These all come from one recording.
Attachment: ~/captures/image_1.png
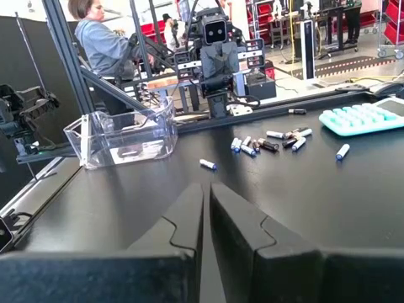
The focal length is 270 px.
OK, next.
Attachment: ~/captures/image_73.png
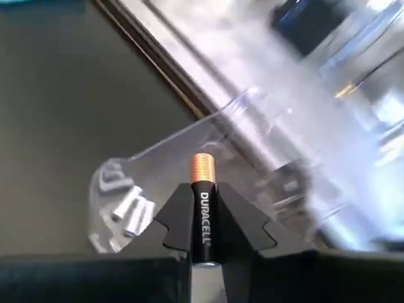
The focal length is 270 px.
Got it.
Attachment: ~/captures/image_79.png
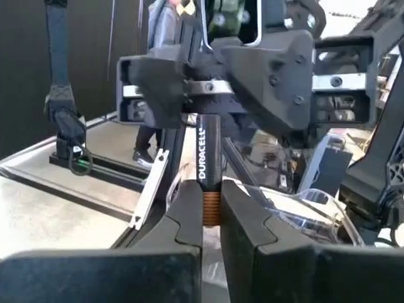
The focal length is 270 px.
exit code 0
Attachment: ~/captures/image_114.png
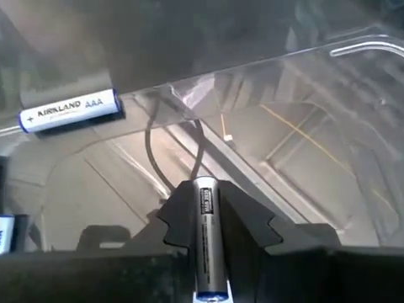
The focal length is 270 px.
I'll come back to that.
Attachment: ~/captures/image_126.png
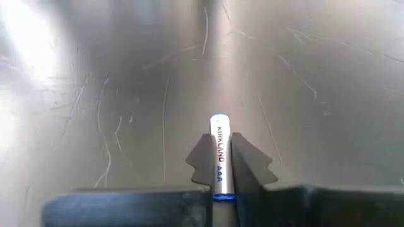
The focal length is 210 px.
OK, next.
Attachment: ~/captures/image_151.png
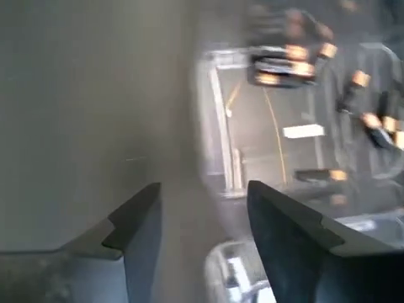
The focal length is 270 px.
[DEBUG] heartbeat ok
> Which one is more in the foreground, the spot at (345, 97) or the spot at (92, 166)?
For the spot at (345, 97) versus the spot at (92, 166), closer to the camera is the spot at (92, 166).
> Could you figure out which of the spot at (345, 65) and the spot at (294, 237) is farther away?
Looking at the spot at (345, 65) and the spot at (294, 237), the one further back is the spot at (345, 65).
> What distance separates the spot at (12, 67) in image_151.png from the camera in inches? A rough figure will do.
The spot at (12, 67) in image_151.png is at a depth of 9 inches.
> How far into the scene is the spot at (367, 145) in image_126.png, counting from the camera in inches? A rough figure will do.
In camera coordinates, the spot at (367, 145) in image_126.png has a depth of 3 inches.
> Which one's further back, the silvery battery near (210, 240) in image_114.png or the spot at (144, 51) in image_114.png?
Between the silvery battery near (210, 240) in image_114.png and the spot at (144, 51) in image_114.png, the greater distance from the camera belongs to the spot at (144, 51) in image_114.png.
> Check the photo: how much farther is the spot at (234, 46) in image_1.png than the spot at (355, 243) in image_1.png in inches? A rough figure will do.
Relative to the camera, the spot at (234, 46) in image_1.png is deeper than the spot at (355, 243) in image_1.png by 9 inches.
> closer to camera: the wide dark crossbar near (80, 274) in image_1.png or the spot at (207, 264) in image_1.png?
For the wide dark crossbar near (80, 274) in image_1.png versus the spot at (207, 264) in image_1.png, closer to the camera is the wide dark crossbar near (80, 274) in image_1.png.
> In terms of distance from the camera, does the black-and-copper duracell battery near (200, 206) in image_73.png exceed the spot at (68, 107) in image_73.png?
nope
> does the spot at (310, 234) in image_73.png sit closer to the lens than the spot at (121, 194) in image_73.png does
nope
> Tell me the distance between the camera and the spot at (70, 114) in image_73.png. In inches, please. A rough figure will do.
The camera is separated from the spot at (70, 114) in image_73.png by 13 inches.
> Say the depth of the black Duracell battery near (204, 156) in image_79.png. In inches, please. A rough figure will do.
The depth of the black Duracell battery near (204, 156) in image_79.png is 4 inches.
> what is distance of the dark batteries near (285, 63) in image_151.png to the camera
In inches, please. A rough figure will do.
The camera's distance to the dark batteries near (285, 63) in image_151.png comes out to 11 inches.
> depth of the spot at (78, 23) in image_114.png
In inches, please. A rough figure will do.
Seen from the camera, the spot at (78, 23) in image_114.png lies at a depth of 5 inches.
